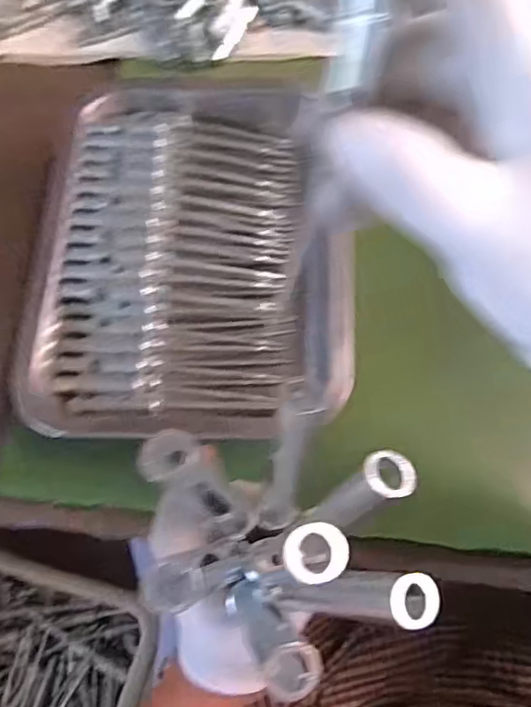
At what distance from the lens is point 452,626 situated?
43.7 cm

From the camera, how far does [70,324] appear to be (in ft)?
1.19

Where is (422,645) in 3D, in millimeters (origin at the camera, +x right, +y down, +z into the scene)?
(125, 232, 427)

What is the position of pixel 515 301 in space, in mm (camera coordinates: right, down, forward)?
(77, -15, 172)

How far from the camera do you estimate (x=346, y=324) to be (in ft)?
1.10

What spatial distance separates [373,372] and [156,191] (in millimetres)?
182

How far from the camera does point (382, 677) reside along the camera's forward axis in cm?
41.0

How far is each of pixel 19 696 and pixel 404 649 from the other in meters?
0.52

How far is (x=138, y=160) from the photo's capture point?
1.313 ft

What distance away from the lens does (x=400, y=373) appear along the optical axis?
0.37m

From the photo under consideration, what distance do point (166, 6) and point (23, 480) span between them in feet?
1.22

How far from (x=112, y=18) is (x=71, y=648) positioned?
67.9 cm

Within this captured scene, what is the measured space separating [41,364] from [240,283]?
129mm

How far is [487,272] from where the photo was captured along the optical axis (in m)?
0.17

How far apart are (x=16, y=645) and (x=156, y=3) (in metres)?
0.72

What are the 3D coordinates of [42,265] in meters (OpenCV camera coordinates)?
(-0.133, -0.050, 0.375)

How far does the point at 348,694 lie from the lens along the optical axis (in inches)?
15.59

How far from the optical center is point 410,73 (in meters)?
0.18
